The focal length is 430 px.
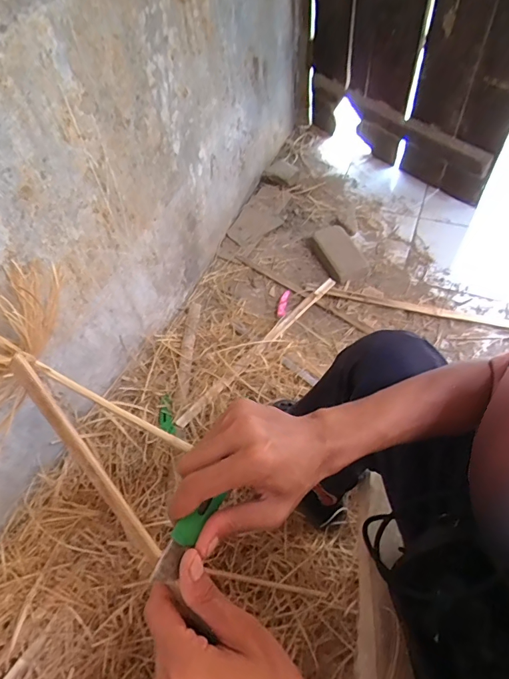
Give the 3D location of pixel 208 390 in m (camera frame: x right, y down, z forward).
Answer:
(-0.110, 0.121, 1.012)

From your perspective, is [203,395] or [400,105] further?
[400,105]

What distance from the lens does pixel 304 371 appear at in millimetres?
1093

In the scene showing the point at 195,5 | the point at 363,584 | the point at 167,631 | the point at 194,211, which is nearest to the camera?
the point at 167,631

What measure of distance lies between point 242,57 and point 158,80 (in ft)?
1.560

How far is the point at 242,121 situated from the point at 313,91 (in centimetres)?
57.2

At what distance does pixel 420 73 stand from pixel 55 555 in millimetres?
1800

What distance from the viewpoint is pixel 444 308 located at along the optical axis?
1199 millimetres

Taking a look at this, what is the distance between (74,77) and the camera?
717 millimetres

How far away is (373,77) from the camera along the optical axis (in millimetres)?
1495

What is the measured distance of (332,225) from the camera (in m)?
1.402

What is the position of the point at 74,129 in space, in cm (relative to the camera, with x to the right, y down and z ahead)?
(-31.6, -36.9, 74.8)

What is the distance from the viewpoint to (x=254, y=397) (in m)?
1.045

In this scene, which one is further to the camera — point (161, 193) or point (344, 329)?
point (344, 329)

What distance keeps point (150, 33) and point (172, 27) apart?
0.083 metres

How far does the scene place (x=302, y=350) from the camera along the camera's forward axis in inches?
45.20

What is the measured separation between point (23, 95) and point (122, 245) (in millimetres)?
347

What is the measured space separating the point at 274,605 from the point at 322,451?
0.614 metres

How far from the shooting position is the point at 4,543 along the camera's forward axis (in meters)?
0.808

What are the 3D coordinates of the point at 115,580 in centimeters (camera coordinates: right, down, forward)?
(-27.0, 46.8, 82.8)

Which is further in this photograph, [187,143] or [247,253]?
[247,253]

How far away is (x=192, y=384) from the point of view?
3.364 ft

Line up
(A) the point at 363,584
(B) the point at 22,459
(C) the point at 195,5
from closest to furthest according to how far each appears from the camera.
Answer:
1. (A) the point at 363,584
2. (B) the point at 22,459
3. (C) the point at 195,5
